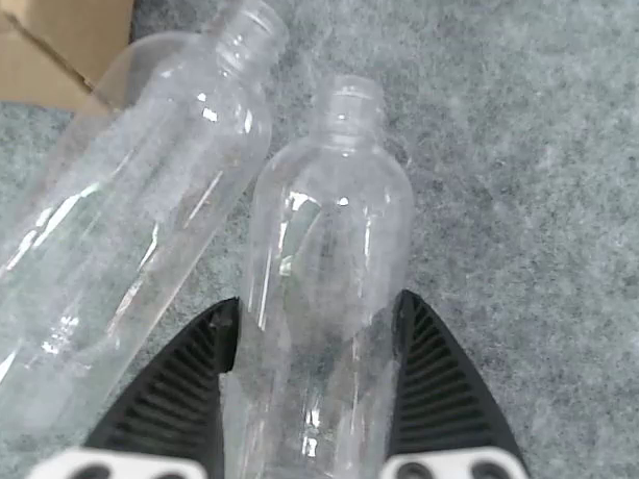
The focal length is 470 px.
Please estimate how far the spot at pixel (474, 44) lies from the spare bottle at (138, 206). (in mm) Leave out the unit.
111

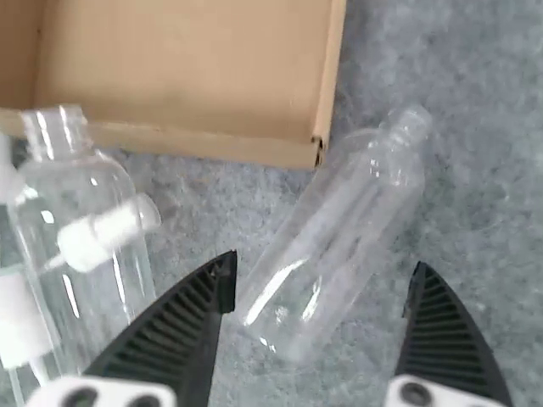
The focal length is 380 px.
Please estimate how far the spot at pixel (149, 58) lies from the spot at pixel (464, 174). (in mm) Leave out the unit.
169

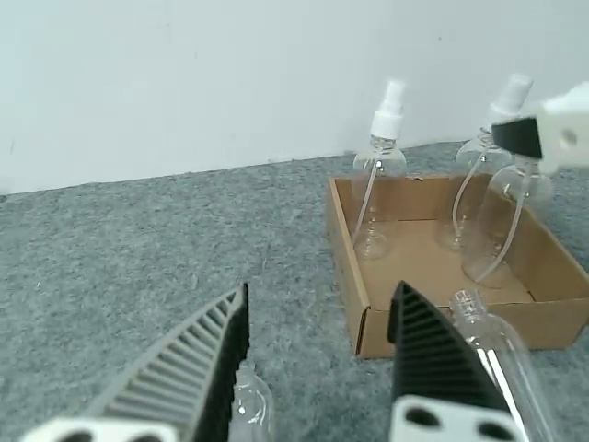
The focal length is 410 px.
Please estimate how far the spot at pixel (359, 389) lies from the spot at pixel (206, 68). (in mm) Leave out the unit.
424

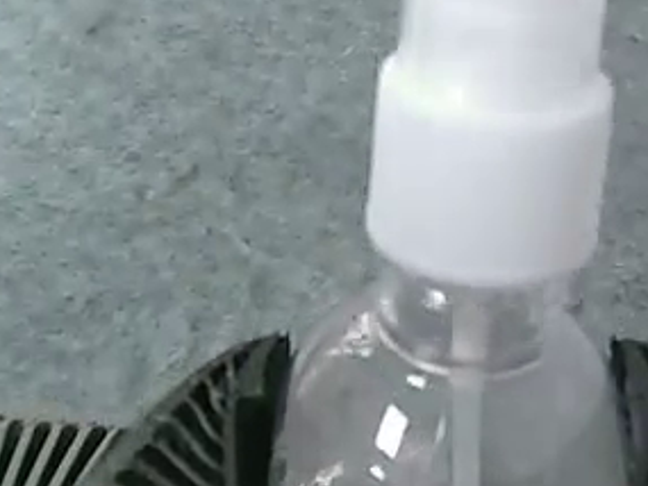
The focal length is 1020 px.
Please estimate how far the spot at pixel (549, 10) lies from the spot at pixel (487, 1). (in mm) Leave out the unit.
6

